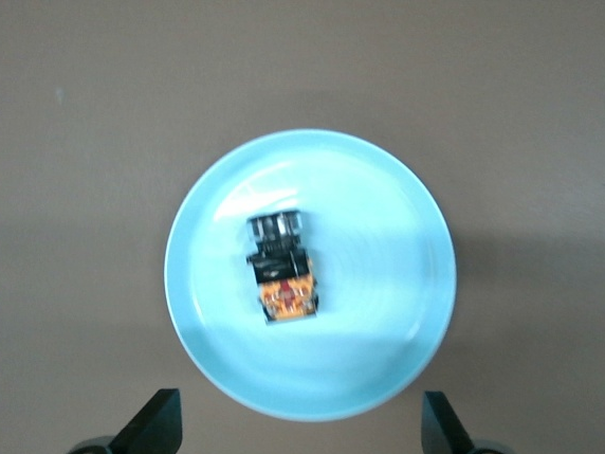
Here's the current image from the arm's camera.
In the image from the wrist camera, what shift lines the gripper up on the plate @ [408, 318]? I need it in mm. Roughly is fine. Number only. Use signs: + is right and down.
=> (65, -13)
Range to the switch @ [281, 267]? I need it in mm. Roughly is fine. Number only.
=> 248
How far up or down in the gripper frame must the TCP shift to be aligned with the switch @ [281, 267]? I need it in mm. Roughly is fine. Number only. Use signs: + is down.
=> -49
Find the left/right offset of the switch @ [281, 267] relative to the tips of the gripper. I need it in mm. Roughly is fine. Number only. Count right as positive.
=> -17
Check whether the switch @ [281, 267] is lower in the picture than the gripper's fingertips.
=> no
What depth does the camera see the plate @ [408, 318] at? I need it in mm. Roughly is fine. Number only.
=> 274
